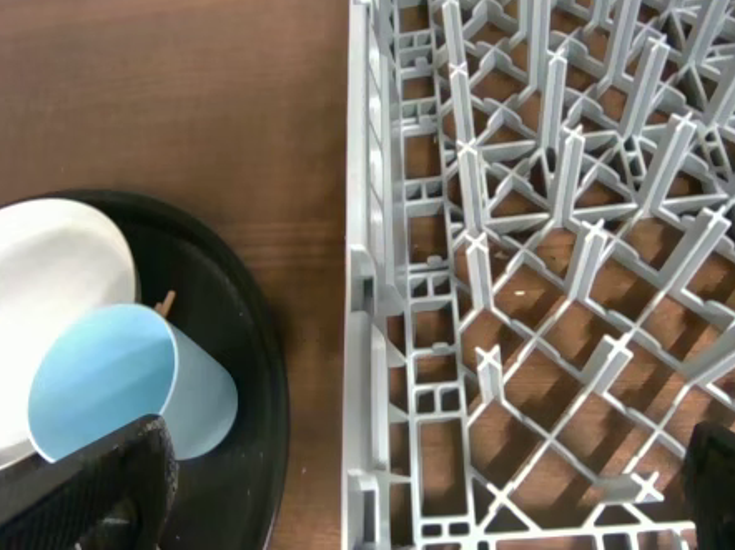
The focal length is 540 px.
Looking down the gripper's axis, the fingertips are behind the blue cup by 161 mm.
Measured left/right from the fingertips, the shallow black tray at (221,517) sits 115 mm left.
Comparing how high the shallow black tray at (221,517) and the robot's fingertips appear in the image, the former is lower.
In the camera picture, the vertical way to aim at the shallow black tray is down.
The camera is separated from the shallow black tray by 300 mm.
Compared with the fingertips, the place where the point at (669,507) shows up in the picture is lower.
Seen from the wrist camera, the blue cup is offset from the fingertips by 162 mm left.
